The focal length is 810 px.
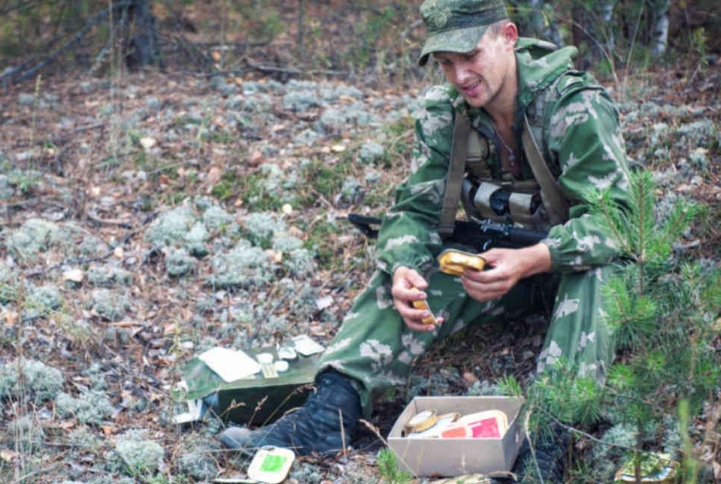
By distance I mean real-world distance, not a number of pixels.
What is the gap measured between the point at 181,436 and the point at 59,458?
0.51 m

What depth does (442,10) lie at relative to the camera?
10.7ft

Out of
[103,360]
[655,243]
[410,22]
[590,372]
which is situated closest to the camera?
[655,243]

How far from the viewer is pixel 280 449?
3195mm

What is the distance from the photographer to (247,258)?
4883 mm

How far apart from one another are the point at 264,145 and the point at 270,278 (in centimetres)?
162

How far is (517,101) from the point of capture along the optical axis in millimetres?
3457

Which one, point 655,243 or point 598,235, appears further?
point 598,235

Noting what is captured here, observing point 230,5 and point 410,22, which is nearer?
point 410,22

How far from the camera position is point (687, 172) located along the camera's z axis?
185 inches

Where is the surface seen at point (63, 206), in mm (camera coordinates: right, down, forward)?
(-2062, -248, 5574)

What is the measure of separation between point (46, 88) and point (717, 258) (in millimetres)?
6173

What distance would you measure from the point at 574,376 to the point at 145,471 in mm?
1737

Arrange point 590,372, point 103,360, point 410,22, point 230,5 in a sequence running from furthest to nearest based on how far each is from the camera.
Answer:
point 230,5 → point 410,22 → point 103,360 → point 590,372

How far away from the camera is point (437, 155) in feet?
12.2

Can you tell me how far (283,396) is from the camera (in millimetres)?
3589

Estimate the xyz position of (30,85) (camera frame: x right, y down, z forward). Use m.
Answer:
(-3.18, -1.51, 7.74)

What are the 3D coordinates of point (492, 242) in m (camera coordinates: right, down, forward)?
(0.59, 0.00, 3.60)

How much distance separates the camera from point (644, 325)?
2.27 m

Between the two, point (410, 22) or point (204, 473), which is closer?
point (204, 473)

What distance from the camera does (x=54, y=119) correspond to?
6.84 m

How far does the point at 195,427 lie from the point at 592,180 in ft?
6.57

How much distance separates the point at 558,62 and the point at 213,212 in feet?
8.75
